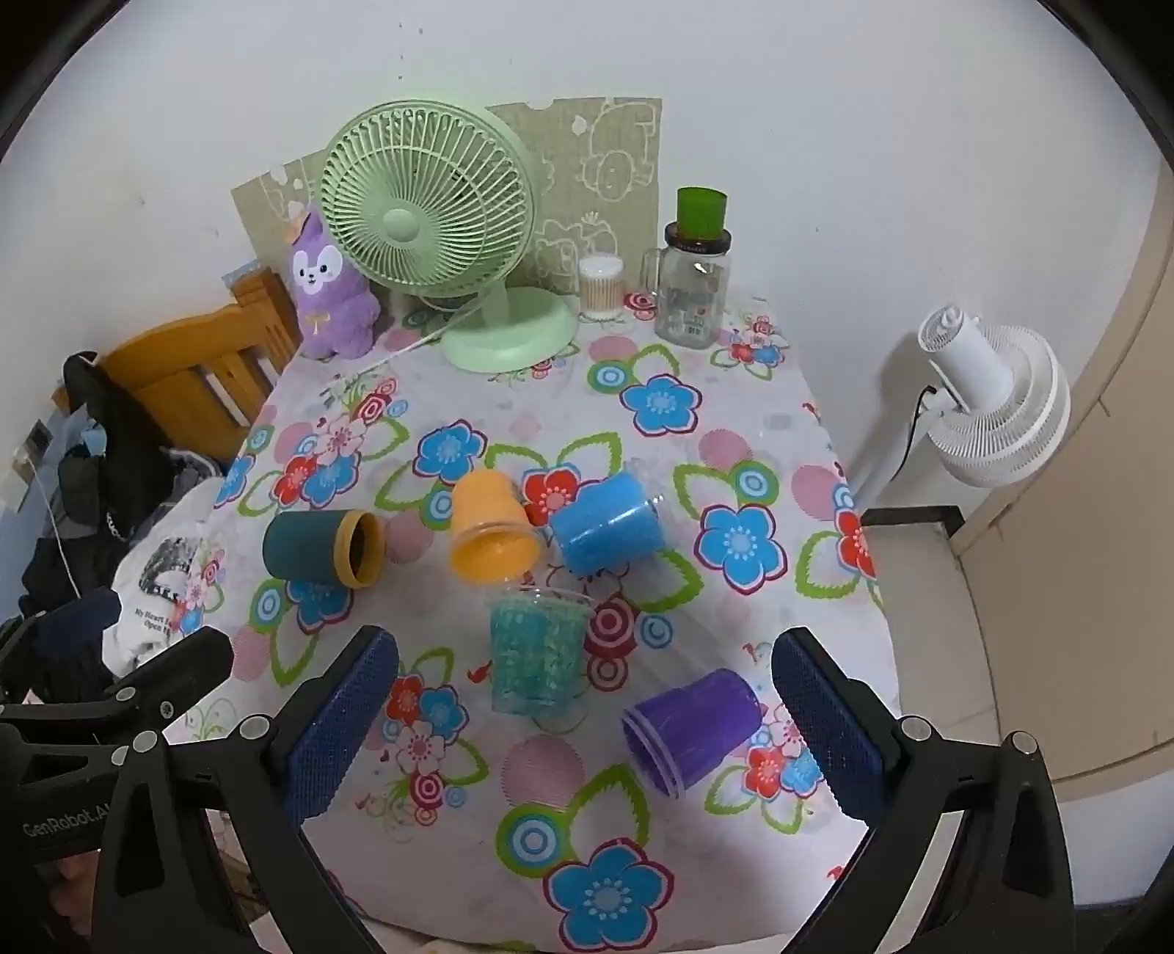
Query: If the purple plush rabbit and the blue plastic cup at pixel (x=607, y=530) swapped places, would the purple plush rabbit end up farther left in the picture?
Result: No
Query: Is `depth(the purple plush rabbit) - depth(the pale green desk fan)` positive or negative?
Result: Positive
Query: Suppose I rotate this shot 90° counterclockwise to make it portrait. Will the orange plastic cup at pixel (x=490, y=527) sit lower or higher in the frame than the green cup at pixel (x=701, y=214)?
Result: Lower
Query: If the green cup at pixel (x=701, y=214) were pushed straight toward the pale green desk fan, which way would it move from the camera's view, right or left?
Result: Left
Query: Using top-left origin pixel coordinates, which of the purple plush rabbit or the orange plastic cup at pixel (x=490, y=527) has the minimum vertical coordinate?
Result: The purple plush rabbit
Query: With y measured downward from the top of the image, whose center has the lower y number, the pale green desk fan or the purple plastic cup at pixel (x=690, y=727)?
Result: The pale green desk fan
